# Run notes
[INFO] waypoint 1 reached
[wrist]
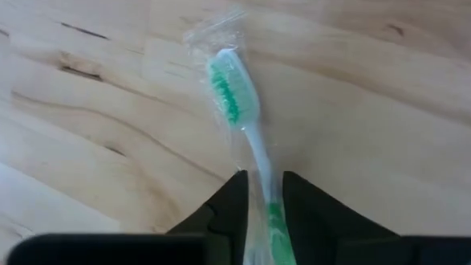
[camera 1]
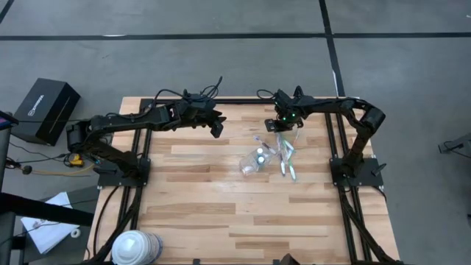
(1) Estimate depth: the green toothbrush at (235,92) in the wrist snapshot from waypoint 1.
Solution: 0.111 metres.
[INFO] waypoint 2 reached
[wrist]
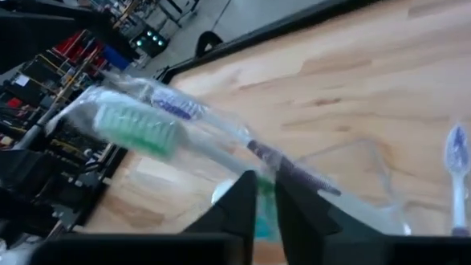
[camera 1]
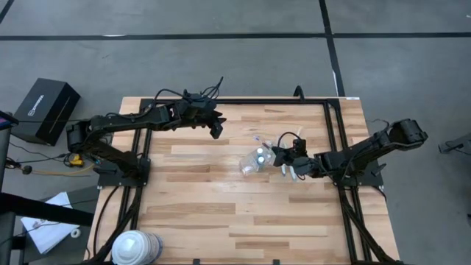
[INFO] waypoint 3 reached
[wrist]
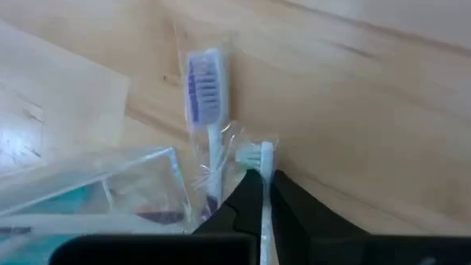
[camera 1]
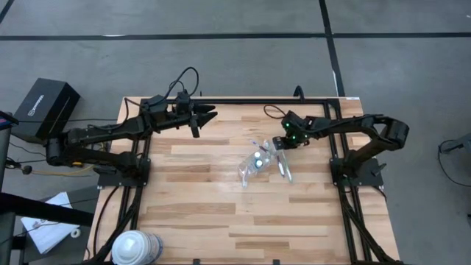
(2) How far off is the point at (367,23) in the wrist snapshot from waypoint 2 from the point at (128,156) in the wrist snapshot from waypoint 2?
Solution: 0.529 metres.
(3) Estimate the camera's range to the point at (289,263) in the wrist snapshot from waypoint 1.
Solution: 0.122 metres.
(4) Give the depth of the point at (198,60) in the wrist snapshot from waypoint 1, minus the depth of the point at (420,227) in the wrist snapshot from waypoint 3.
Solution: 0.023 metres.
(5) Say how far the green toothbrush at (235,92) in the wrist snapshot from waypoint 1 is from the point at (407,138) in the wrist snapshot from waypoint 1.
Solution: 0.069 metres.
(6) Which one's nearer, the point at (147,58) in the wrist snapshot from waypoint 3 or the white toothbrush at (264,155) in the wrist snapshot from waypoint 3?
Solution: The white toothbrush at (264,155) in the wrist snapshot from waypoint 3.
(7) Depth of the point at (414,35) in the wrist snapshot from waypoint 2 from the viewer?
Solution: 0.248 metres.
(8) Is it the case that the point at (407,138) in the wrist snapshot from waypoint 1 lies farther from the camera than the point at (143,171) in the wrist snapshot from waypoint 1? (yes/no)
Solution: No.
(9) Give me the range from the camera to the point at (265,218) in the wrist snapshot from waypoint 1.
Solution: 0.121 metres.
